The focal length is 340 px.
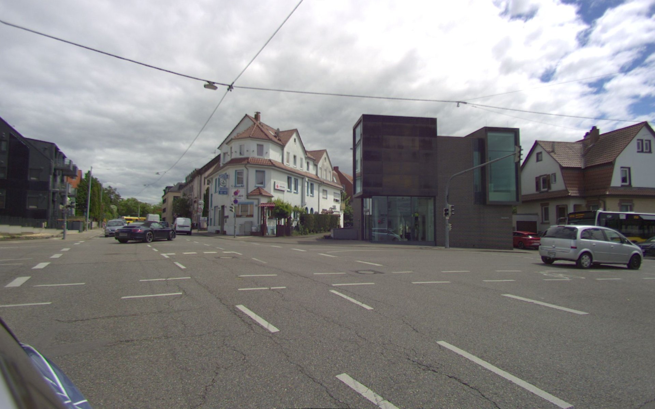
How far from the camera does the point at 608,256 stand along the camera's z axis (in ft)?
41.3

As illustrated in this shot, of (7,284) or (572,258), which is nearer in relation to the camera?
(7,284)

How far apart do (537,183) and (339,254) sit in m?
28.5

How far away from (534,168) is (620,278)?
28586 millimetres

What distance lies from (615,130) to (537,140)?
6314 mm

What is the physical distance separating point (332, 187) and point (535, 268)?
42301mm

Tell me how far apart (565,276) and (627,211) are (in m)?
19.5

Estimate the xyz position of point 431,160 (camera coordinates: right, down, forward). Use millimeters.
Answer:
(8548, -3279, 26784)

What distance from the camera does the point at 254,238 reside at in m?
32.0

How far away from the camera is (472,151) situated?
2788 centimetres

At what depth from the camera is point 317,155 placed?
50597 mm

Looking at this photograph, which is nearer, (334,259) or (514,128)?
(334,259)

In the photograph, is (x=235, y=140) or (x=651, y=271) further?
(x=235, y=140)

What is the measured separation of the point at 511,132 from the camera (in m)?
28.0

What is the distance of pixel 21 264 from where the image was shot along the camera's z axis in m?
9.97

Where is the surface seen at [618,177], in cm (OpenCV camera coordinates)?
(2490, -208, 2862)

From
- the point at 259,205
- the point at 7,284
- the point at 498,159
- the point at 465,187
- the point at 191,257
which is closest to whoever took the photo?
the point at 7,284

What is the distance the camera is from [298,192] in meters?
42.7

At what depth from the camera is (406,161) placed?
87.2 ft

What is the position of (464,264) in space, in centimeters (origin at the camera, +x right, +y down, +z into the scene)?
(496, 209, 1191)

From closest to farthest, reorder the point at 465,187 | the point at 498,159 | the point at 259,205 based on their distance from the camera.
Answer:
the point at 498,159
the point at 465,187
the point at 259,205

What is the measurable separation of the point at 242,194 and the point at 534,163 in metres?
30.3

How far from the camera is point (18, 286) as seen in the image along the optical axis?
675 cm
